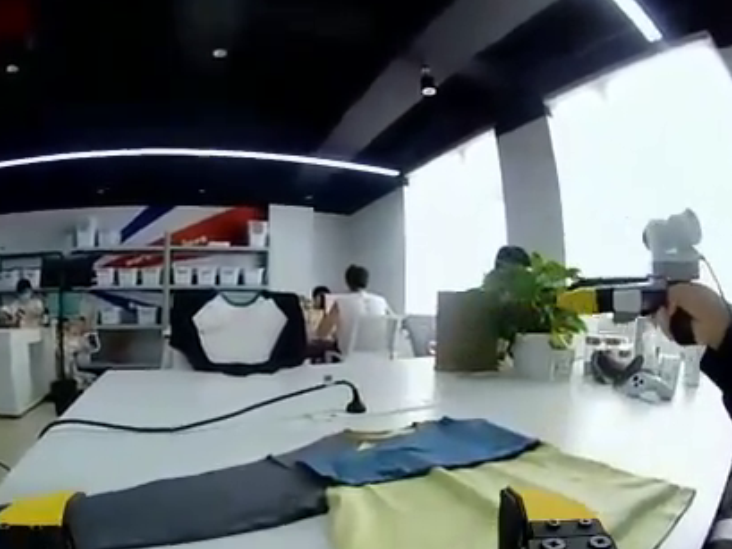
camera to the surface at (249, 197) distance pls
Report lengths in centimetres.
559 centimetres
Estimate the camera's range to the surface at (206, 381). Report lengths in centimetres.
86 centimetres
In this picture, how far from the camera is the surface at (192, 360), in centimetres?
105 centimetres
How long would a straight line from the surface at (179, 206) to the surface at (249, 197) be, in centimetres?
109 centimetres
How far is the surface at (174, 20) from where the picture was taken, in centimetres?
201 centimetres
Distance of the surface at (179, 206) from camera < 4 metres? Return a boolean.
false
